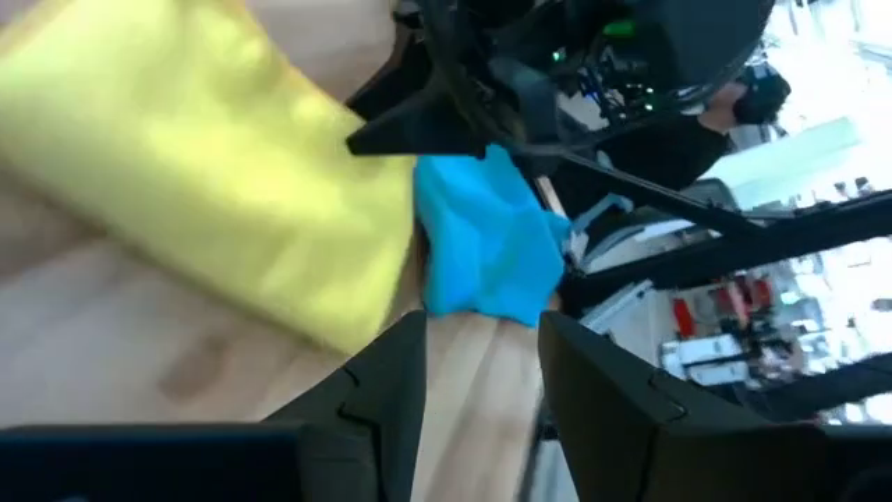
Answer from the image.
end effector approach distance the cloth at 496,236 = 30 cm
the cloth at 496,236 horizontal side vs hand = right
